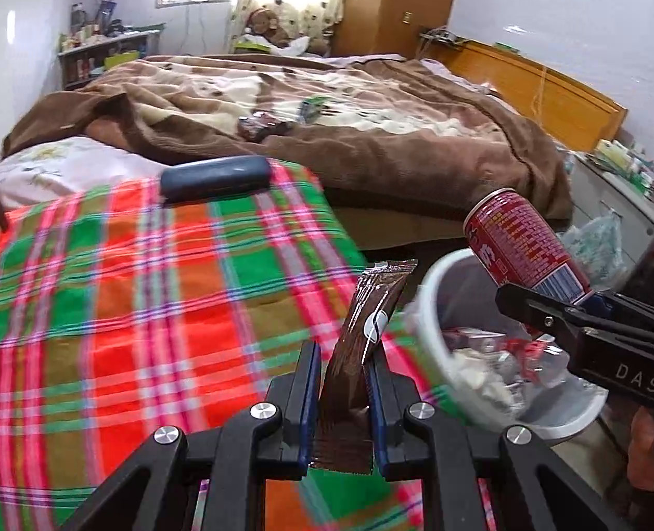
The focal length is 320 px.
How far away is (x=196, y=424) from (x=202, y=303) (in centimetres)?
10.3

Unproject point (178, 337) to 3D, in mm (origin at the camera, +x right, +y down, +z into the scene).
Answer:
(-115, 55, 224)

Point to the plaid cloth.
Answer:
(115, 297)

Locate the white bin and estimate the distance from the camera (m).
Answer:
(431, 318), 0.269 m

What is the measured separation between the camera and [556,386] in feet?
0.910

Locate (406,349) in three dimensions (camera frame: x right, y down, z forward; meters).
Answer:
(0.063, 0.067, 0.243)

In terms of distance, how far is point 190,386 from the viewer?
19.8 cm

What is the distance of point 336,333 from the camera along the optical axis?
24.8cm

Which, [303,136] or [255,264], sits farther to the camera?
[303,136]

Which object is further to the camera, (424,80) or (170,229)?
(424,80)

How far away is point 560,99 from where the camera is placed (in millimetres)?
1004

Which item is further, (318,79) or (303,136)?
(318,79)

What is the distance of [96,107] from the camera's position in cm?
60.0

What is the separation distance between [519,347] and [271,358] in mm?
278

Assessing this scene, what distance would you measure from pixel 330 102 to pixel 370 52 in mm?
1175

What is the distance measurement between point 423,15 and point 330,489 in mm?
2364

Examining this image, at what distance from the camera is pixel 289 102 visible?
2.944 ft

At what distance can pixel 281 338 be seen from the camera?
238mm

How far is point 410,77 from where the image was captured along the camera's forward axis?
140.8 cm
